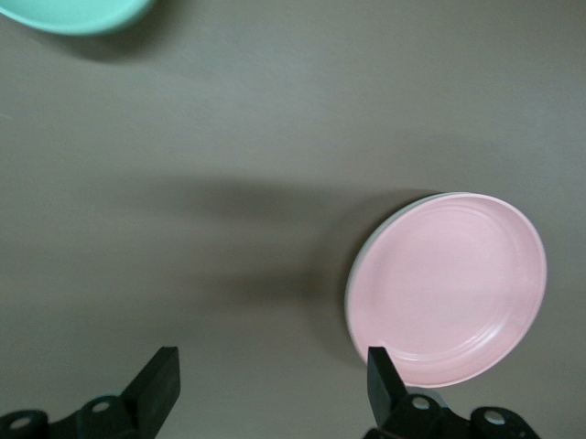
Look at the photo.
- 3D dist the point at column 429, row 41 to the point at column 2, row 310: 0.438 metres
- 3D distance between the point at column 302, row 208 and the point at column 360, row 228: 0.059 metres
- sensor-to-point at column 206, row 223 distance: 0.314 metres
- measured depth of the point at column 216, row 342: 0.344 metres
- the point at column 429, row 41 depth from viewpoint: 0.300 metres
